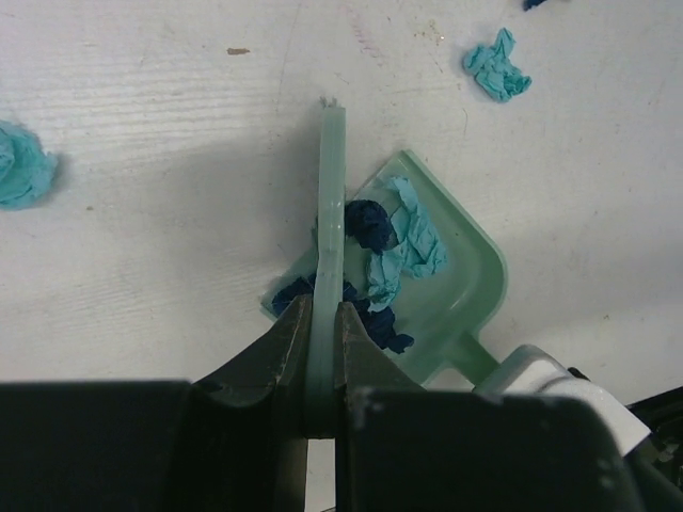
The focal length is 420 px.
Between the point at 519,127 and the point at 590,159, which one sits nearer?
the point at 519,127

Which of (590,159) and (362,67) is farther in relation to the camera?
(590,159)

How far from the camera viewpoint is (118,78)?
8.89 inches

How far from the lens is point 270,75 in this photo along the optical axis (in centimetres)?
24.7

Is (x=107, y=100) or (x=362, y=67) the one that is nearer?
(x=107, y=100)

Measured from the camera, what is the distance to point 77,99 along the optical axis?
22.3 cm

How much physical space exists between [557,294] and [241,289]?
0.262 meters

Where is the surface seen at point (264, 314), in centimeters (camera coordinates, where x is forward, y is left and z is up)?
(28.4, 5.1, -3.6)

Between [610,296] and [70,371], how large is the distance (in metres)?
0.429

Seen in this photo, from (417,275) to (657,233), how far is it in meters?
0.243

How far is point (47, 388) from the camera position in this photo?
34 millimetres

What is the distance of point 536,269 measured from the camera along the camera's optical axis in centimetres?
34.1

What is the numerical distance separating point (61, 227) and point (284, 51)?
0.164 metres

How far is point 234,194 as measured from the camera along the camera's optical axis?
0.259 m

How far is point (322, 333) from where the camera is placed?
108mm

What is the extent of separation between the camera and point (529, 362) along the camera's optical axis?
156mm

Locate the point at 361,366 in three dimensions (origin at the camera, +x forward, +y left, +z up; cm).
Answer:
(8.4, -0.4, -2.1)

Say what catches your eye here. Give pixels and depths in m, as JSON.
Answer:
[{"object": "green hand brush", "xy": [331, 212], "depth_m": 0.161}, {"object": "green dustpan", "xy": [460, 288], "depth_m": 0.317}]
